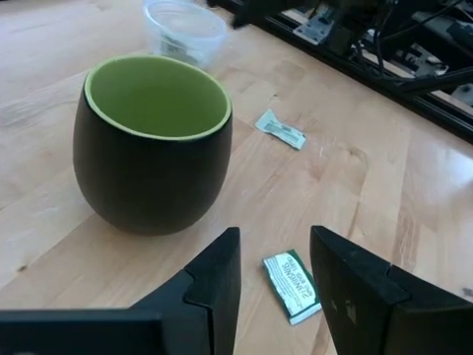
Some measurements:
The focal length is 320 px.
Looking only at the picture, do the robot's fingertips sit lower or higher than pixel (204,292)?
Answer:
higher
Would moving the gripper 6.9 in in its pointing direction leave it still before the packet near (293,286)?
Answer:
nope
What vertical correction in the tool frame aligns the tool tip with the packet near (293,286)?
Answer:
down: 4.2 in
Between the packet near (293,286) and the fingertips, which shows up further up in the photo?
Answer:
the fingertips
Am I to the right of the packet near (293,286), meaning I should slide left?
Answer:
nope
